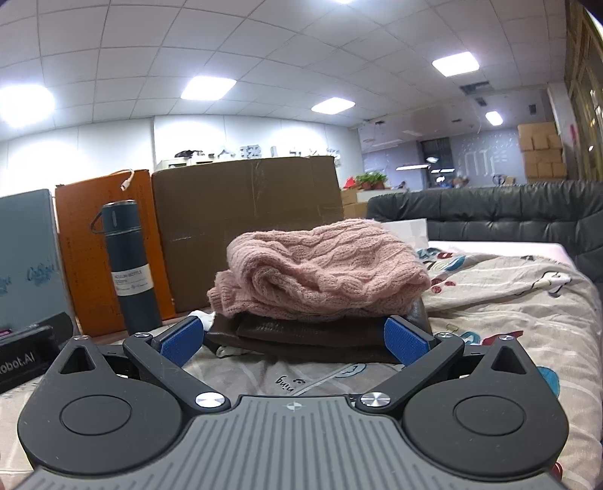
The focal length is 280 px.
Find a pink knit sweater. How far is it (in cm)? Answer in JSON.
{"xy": [350, 267], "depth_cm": 28.1}
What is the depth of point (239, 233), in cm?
54.1
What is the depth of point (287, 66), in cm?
320.8
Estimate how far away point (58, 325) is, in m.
0.187
